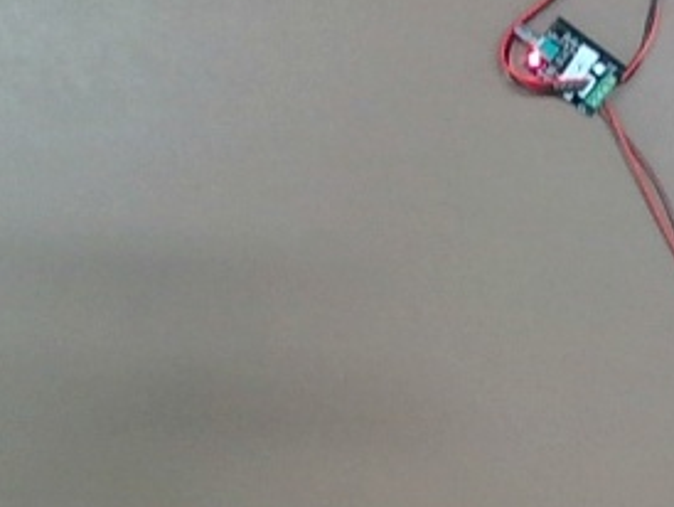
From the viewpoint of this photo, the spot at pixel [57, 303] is 60.9 cm away.
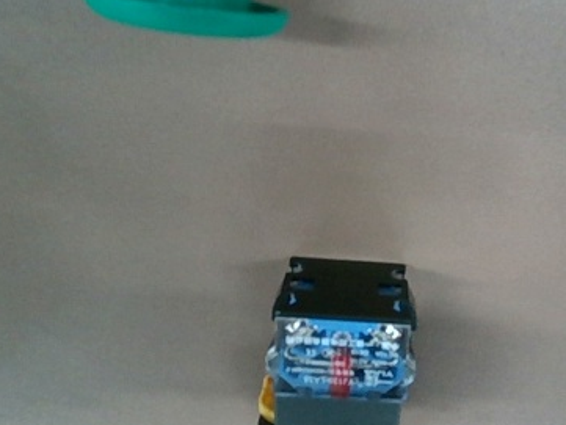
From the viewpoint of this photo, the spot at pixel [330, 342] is 14.6 cm away.
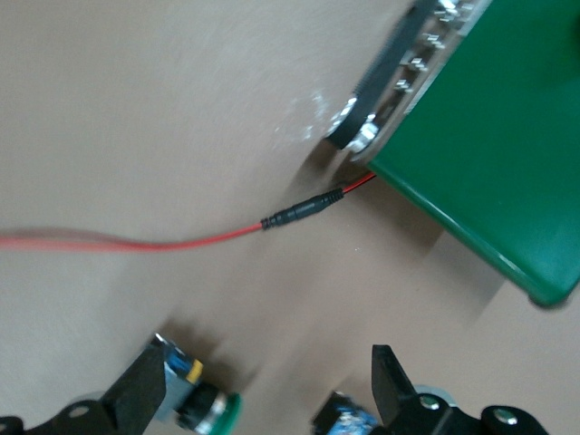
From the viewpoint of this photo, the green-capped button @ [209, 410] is 22.7 cm away.
